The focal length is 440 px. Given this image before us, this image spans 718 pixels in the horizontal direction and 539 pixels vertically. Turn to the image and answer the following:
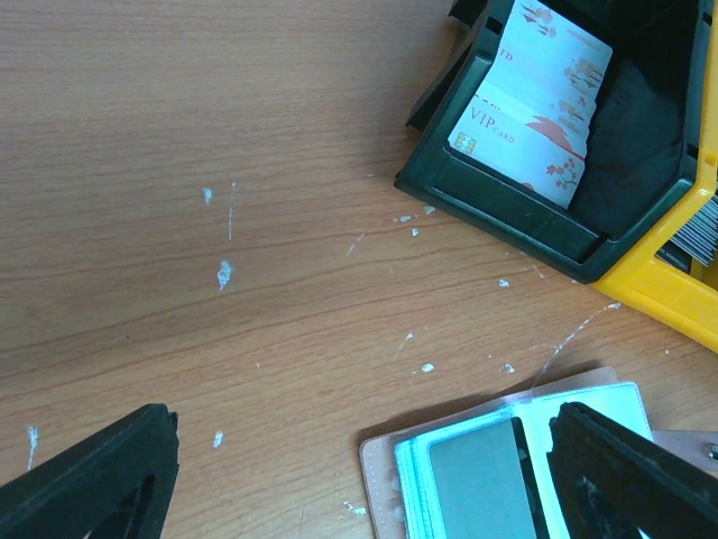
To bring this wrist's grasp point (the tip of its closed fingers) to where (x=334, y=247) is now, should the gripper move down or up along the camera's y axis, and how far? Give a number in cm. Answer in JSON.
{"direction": "up", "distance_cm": 4.6}

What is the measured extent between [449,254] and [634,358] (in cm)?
13.7

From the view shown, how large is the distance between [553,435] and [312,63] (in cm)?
21.8

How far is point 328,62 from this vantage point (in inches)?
9.52

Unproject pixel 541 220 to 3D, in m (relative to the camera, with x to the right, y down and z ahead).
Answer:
(0.089, -0.024, 0.209)

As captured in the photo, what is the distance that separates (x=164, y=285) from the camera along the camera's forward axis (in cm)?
19.0

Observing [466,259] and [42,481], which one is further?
[466,259]

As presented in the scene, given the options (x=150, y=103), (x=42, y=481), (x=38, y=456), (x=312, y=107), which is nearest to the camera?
(x=42, y=481)

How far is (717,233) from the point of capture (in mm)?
283

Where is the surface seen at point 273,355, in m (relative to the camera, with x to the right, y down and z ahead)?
(-0.037, 0.038, 0.198)

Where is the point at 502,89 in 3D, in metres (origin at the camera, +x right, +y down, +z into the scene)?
(0.084, -0.104, 0.250)

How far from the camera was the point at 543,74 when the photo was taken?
0.26 meters

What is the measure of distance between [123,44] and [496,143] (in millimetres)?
196

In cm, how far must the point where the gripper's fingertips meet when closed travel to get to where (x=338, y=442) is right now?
11.3

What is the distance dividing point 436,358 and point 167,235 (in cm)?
14.2

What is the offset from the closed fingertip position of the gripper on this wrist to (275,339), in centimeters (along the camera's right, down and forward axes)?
(-3.8, -0.4, 10.5)

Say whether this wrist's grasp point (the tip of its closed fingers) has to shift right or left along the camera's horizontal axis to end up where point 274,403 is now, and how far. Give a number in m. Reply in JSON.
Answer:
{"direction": "left", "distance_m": 0.037}

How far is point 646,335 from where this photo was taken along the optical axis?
0.894 feet

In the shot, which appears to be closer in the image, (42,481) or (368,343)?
(42,481)

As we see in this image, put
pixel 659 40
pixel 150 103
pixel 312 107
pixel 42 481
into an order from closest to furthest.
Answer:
1. pixel 42 481
2. pixel 150 103
3. pixel 312 107
4. pixel 659 40

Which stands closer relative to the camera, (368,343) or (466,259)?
(368,343)

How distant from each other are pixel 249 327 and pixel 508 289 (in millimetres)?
144

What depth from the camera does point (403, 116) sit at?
0.819ft

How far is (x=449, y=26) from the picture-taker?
27.7 centimetres

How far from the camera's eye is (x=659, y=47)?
25.0 cm

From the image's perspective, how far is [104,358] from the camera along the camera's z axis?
0.18m

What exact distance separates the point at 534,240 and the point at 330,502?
6.12 inches
